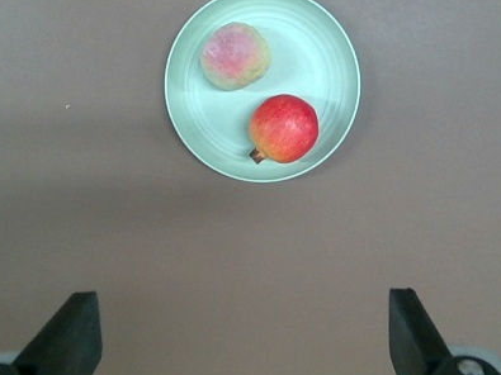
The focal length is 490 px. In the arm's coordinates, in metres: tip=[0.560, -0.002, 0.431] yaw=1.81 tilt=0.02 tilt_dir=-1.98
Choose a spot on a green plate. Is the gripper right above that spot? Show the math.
Green plate: pixel (315, 65)
Going straight down, the gripper lands at: (270, 141)
Gap right in the picture ≈ 0.054 m
Gap up in the picture ≈ 0.082 m
Picture right, in the arm's axes = (cos(yaw), sin(yaw)) = (cos(1.81), sin(1.81)) = (-0.237, 0.972)
Picture up, in the arm's axes = (-sin(yaw), cos(yaw)) = (-0.972, -0.237)
Move = gap right × picture right + gap up × picture up = 0.054 × (-0.237, 0.972) + 0.082 × (-0.972, -0.237) = (-0.093, 0.033) m
Target = tip + move = (0.560, -0.002) + (-0.093, 0.033) = (0.467, 0.031) m
Length of the move = √((-0.093)² + 0.033²) = 0.099 m
Lined up (within 0.02 m)? 0.099 ≥ 0.02, so no
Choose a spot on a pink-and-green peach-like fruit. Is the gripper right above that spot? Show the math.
Pink-and-green peach-like fruit: pixel (236, 56)
Going straight down, the gripper lands at: (270, 141)
Gap right in the picture ≈ -0.034 m
Gap up in the picture ≈ 0.093 m
Picture right, in the arm's axes = (cos(yaw), sin(yaw)) = (cos(1.81), sin(1.81)) = (-0.237, 0.972)
Picture up, in the arm's axes = (-sin(yaw), cos(yaw)) = (-0.972, -0.237)
Move = gap right × picture right + gap up × picture up = -0.034 × (-0.237, 0.972) + 0.093 × (-0.972, -0.237) = (-0.082, -0.055) m
Target = tip + move = (0.560, -0.002) + (-0.082, -0.055) = (0.478, -0.057) m
Length of the move = √((-0.082)² + (-0.055)²) = 0.099 m
Lined up (within 0.02 m)? 0.099 ≥ 0.02, so no
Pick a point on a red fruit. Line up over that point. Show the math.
Red fruit: pixel (283, 126)
Going straight down, the gripper lands at: (270, 141)
Gap right in the picture ≈ 0.015 m
Gap up in the picture ≈ 0.018 m
Picture right, in the arm's axes = (cos(yaw), sin(yaw)) = (cos(1.81), sin(1.81)) = (-0.237, 0.972)
Picture up, in the arm's axes = (-sin(yaw), cos(yaw)) = (-0.972, -0.237)
Move = gap right × picture right + gap up × picture up = 0.015 × (-0.237, 0.972) + 0.018 × (-0.972, -0.237) = (-0.021, 0.010) m
Target = tip + move = (0.560, -0.002) + (-0.021, 0.010) = (0.539, 0.008) m
Length of the move = √((-0.021)² + 0.010²) = 0.023 m
Lined up before the move (within 0.02 m)? 0.023 ≥ 0.02, so no
